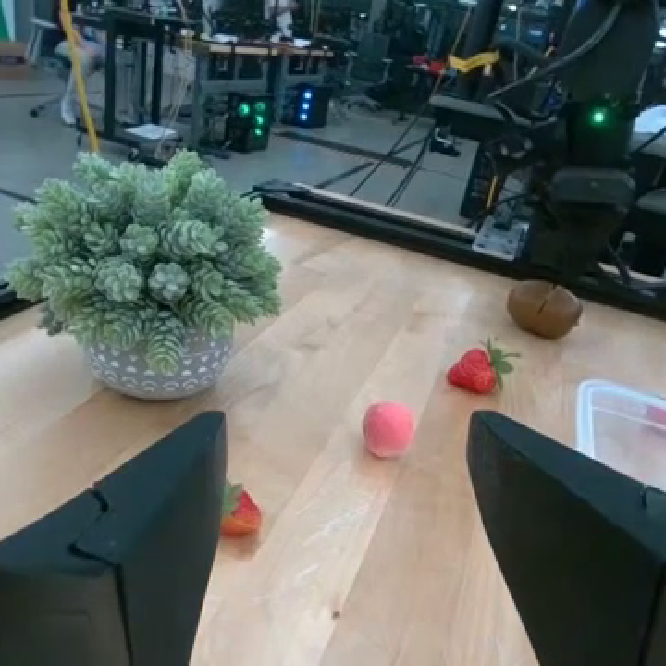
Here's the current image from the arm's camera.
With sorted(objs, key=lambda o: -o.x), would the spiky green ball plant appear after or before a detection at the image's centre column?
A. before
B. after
B
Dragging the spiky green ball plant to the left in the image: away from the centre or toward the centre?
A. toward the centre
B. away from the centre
B
